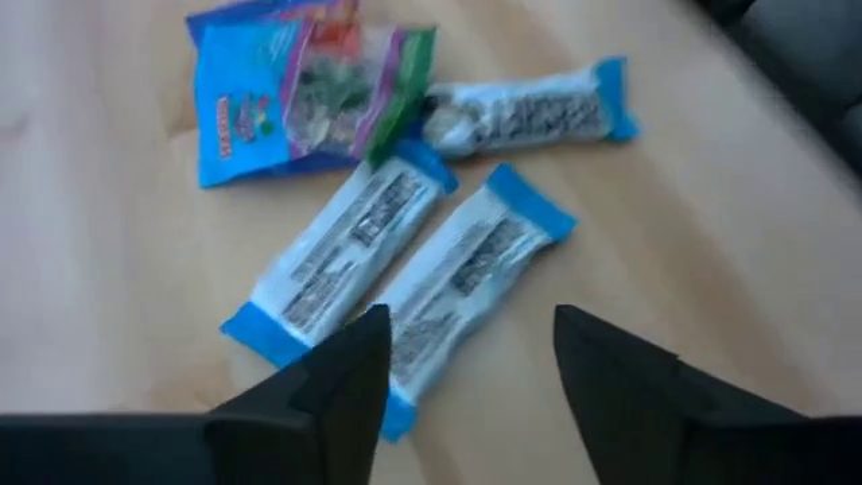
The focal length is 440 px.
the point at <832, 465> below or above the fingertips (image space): below
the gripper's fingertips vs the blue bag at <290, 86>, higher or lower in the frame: lower
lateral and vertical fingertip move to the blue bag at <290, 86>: 61 millimetres to the left and 56 millimetres up
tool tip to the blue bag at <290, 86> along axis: 67 millimetres
